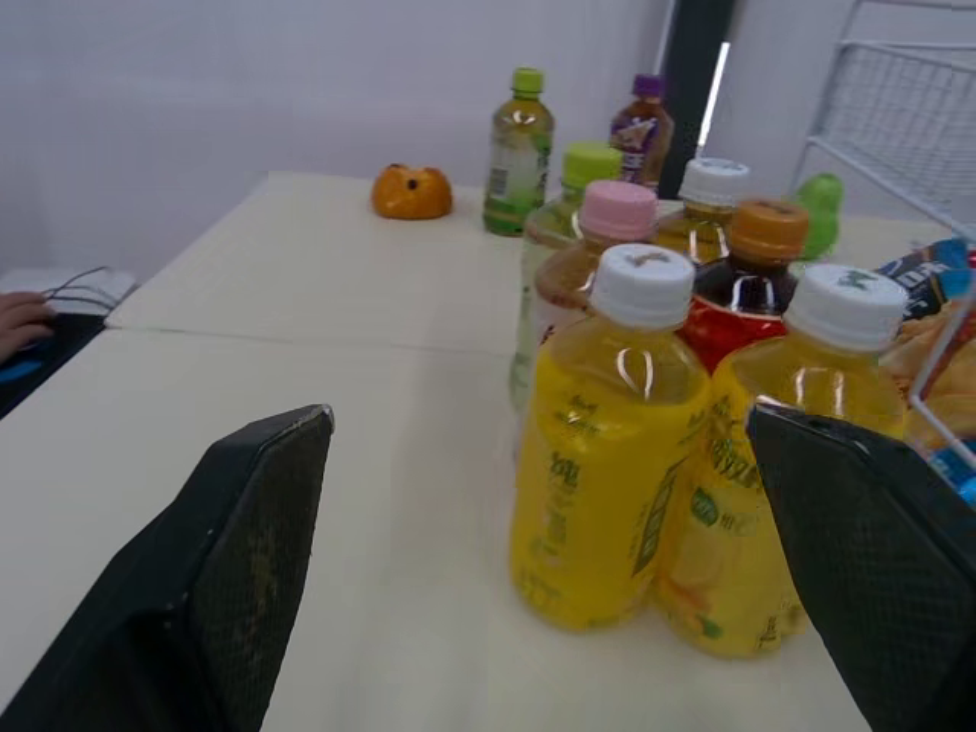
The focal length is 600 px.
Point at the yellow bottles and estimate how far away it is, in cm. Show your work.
Position in the image: (612, 441)
Edges: (525, 421), (690, 453)
Size in pixels = sqrt((690 - 525)**2 + (453 - 421)**2) = 168 px
Actual size ~ 5.8 cm
Depth = focal length * actual size / size in pixels = 600 * 5.8 / 168 = 20.7 cm
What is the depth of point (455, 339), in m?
0.44
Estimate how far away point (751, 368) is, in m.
0.20
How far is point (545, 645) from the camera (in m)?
0.24
